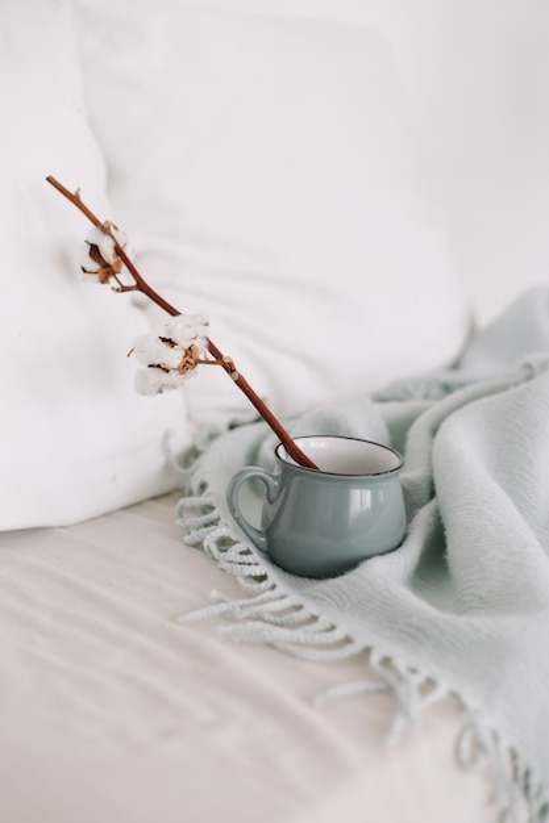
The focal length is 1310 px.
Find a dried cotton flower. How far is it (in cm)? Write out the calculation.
Position in the image: (170, 354)
Edges: (138, 391), (203, 316)
Span in the image = sqrt((203 - 138)^2 + (391 - 316)^2) = 99 px
True span ≈ 6.5 cm
Depth = focal length * true span / span in the image = 1310 * 6.5 / 99 = 86.0 cm
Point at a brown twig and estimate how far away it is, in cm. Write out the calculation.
Position in the image: (209, 346)
Edges: (52, 178), (315, 467)
Span in the image = sqrt((315 - 52)^2 + (467 - 178)^2) = 391 px
True span ≈ 26.3 cm
Depth = focal length * true span / span in the image = 1310 * 26.3 / 391 = 88.1 cm
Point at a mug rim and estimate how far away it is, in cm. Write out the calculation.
Position in the image: (340, 473)
Edges: (275, 451), (403, 460)
Span in the image = sqrt((403 - 275)^2 + (460 - 451)^2) = 128 px
True span ≈ 8.6 cm
Depth = focal length * true span / span in the image = 1310 * 8.6 / 128 = 88.0 cm
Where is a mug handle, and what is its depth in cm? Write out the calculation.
Position in the image: (235, 504)
Edges: (250, 466), (257, 547)
Span in the image = sqrt((257 - 250)^2 + (547 - 466)^2) = 81 px
True span ≈ 5.6 cm
Depth = focal length * true span / span in the image = 1310 * 5.6 / 81 = 90.6 cm
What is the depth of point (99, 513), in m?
0.98
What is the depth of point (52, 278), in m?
0.95
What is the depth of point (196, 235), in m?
1.09
